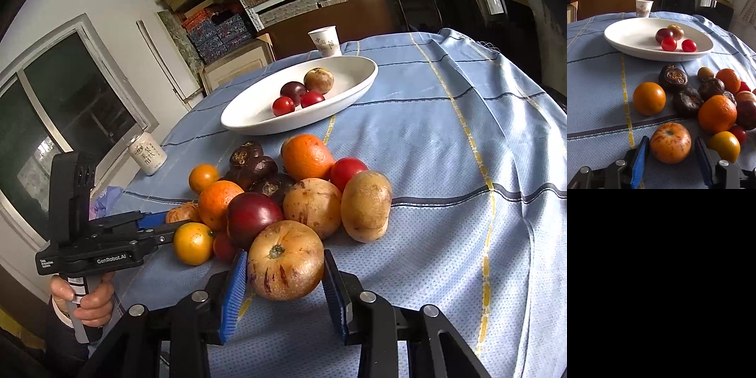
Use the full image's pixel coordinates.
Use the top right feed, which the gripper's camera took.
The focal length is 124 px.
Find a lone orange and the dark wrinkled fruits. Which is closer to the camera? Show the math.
Lone orange: pixel (649, 98), depth ≈ 12.6 cm
Dark wrinkled fruits: pixel (687, 101), depth ≈ 14.9 cm
Depths: 12.6 < 14.9
Closer: lone orange
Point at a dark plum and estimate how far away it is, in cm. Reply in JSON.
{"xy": [664, 33], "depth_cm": 22.6}
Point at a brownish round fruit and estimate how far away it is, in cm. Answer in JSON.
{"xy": [676, 30], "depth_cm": 24.9}
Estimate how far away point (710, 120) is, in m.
0.13
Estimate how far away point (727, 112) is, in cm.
12.1
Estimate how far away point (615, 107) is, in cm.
14.4
